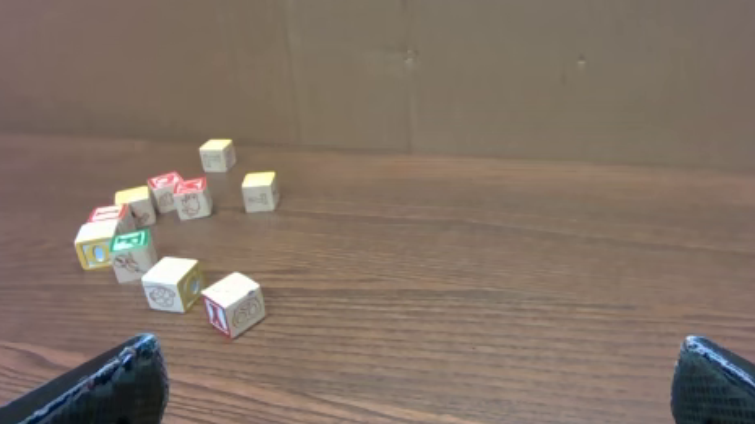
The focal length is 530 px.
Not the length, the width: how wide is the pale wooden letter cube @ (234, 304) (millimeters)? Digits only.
41
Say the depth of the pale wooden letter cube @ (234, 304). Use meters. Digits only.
0.362
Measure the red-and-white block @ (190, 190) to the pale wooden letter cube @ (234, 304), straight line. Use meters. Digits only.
0.197
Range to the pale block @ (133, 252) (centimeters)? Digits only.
42.8
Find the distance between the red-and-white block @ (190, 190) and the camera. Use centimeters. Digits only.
51.8
